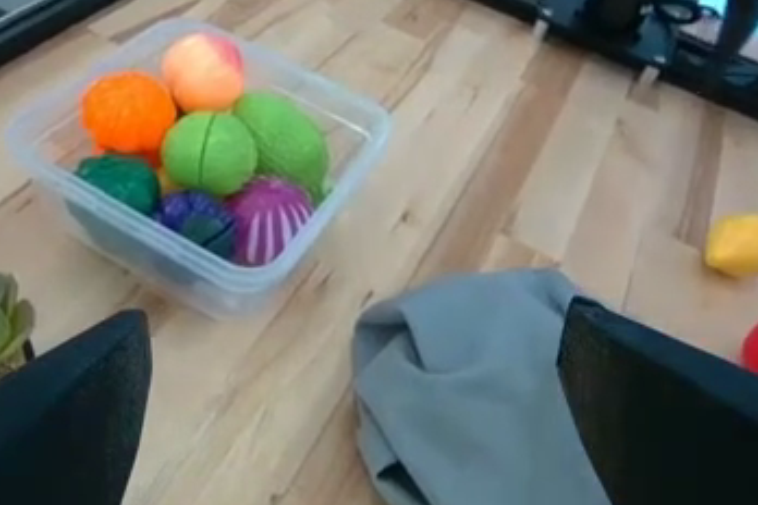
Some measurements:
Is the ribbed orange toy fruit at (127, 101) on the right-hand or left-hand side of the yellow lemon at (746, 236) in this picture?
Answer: left
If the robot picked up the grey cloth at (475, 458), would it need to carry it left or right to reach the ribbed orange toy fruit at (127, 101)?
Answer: left
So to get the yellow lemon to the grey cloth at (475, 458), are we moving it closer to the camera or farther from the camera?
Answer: closer
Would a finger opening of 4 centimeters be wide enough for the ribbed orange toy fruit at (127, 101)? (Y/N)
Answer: N
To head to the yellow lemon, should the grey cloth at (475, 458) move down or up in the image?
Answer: up
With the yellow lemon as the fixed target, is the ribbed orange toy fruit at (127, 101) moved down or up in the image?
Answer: down
